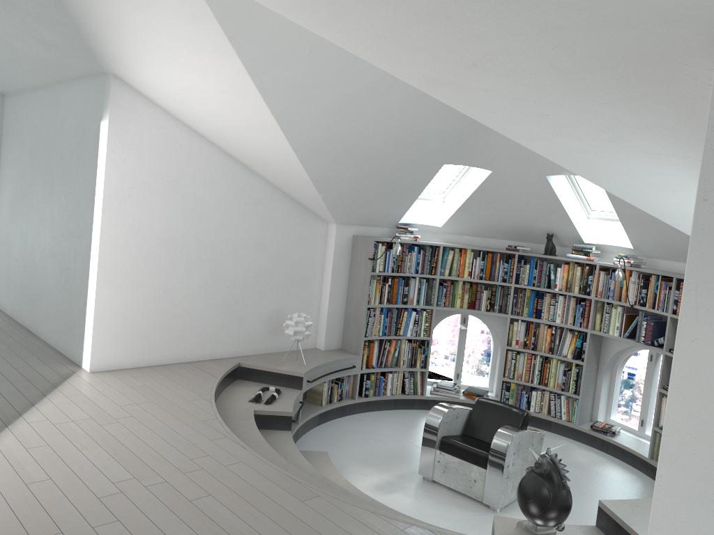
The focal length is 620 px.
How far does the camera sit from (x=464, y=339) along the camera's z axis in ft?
32.7

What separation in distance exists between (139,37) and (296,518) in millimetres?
3326

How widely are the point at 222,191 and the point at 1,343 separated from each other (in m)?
2.62

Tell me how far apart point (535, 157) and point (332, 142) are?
222 centimetres

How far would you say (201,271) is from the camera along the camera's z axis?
6.09 meters

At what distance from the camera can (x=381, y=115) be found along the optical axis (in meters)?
5.17

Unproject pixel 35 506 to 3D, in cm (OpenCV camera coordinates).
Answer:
(-165, 132, 318)

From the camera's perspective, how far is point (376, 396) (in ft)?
24.1

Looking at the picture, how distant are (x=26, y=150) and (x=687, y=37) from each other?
678cm

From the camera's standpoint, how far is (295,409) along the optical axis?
5.96 m

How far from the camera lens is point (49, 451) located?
3.83 metres

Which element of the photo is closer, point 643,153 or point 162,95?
point 643,153

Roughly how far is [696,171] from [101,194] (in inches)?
178

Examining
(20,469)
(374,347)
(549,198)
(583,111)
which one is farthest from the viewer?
(374,347)

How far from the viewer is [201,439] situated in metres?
4.25

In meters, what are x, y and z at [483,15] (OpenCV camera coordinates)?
(0.54, -1.00, 2.65)

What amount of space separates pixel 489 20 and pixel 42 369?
4757 mm

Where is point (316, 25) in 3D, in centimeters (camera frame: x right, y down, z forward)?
(-21, -118, 325)

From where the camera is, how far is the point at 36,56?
5664mm

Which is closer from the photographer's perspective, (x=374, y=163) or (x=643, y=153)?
(x=643, y=153)

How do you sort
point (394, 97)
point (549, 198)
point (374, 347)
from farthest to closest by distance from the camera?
1. point (374, 347)
2. point (549, 198)
3. point (394, 97)

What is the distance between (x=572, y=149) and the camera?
11.1 feet

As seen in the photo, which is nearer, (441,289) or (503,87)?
(503,87)
